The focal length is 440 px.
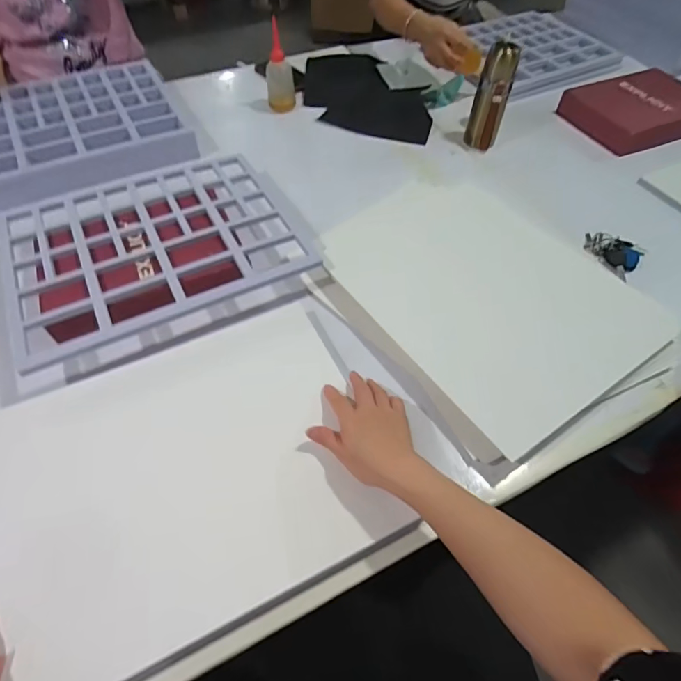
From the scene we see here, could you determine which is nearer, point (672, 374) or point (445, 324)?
point (672, 374)

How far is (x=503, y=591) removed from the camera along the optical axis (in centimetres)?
36.5

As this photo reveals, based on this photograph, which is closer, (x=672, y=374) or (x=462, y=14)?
(x=672, y=374)

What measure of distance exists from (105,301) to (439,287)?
654mm

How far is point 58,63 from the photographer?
1.129 metres

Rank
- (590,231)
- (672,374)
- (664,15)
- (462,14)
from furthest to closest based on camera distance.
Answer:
(462,14) → (664,15) → (590,231) → (672,374)

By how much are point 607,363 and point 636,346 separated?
0.058 meters

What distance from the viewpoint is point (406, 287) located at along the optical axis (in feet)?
3.301

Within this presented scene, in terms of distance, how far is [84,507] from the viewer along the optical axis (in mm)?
480

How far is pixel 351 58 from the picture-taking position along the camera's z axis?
4.131 feet

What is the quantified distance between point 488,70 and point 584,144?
301mm

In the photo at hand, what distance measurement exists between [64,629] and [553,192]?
3.414ft

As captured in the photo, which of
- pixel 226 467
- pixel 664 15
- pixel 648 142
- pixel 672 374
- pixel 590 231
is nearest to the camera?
pixel 226 467

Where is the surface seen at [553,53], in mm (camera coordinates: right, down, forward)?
(601, -809, 1244)

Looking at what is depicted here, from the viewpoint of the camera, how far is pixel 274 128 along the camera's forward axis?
3.481ft

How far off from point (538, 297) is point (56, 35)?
4.254 ft

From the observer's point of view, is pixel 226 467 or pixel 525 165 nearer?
pixel 226 467

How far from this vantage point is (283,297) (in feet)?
2.390

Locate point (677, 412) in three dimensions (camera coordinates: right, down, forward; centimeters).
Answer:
(86.6, 18.5, 113.1)

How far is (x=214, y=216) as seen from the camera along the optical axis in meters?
0.736

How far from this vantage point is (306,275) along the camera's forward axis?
731 mm

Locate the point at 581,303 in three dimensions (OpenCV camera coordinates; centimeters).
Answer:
(43.1, -6.5, 78.7)

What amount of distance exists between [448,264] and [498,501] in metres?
0.537
